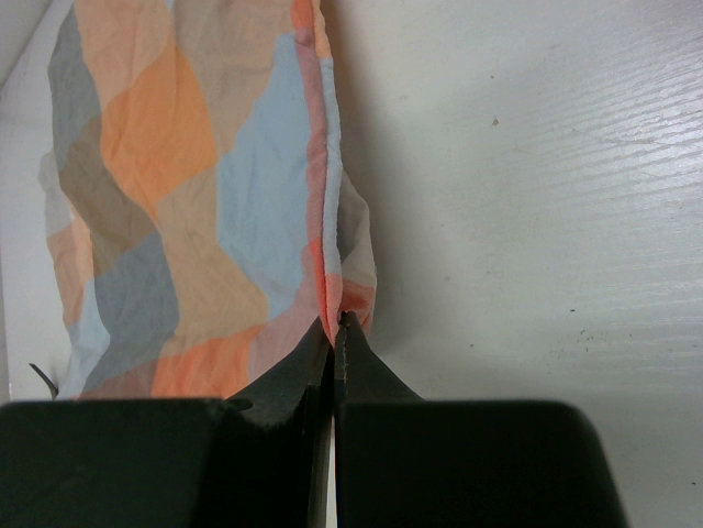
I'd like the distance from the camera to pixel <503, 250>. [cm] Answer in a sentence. Measured from the camera, pixel <503, 250> is 16.5 cm away.
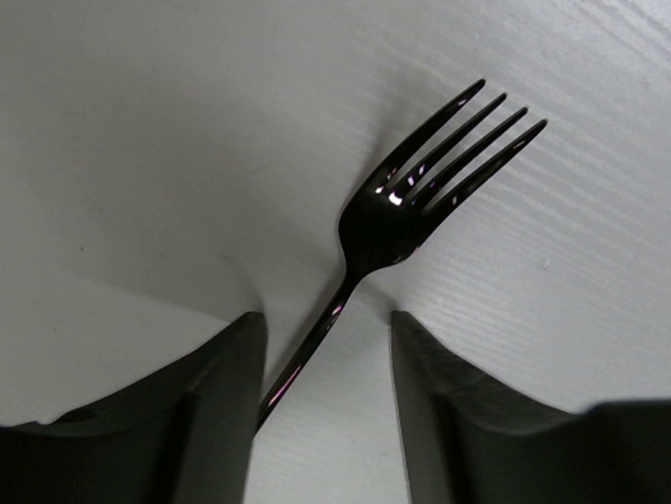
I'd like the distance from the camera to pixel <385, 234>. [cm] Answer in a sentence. Measured from the camera, pixel <385, 234> is 13.4 cm away.
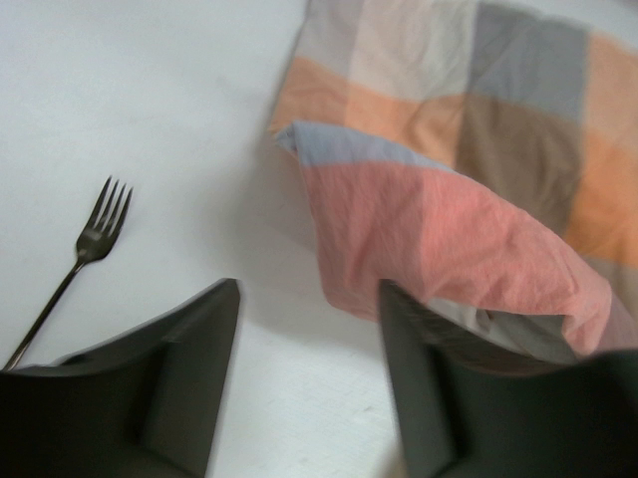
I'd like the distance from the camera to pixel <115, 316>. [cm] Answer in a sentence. Measured from the camera, pixel <115, 316> is 26.3 cm away.
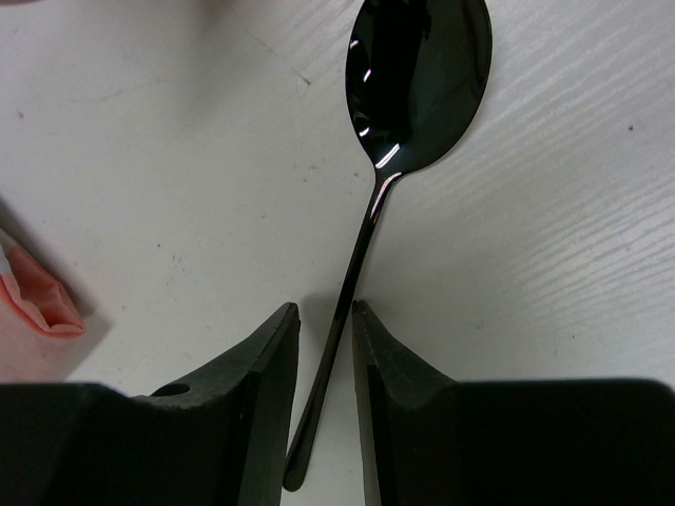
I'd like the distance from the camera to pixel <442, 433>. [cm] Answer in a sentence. Measured from the camera, pixel <442, 433> is 3.7 cm away.
